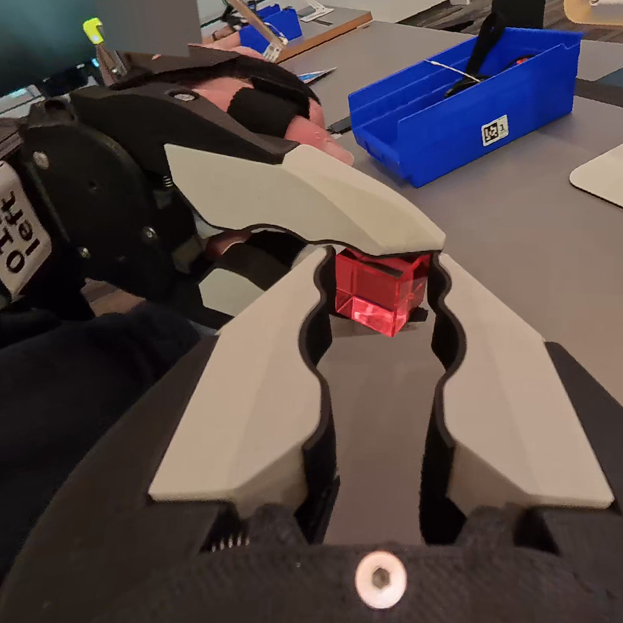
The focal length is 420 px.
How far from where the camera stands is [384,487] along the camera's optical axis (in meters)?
0.295

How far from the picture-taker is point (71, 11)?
318.6cm

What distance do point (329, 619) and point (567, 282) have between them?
14.98 inches

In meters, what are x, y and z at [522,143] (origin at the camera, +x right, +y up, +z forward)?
(0.305, 0.241, 0.540)

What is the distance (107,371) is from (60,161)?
0.841 feet

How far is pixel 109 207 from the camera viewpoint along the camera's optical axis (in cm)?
16.4

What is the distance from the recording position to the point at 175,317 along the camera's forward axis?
0.533 metres

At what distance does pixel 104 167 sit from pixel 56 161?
0.021 meters

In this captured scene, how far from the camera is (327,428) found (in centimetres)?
7.6

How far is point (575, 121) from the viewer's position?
0.525 meters

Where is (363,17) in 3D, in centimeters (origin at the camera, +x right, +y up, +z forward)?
(25.0, 129.9, 176.4)

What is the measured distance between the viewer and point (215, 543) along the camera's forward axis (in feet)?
0.208

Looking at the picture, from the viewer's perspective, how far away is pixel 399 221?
0.125 meters

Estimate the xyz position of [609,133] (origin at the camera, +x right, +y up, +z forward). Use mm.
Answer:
(390, 232, 472)

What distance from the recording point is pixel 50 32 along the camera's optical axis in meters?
3.247
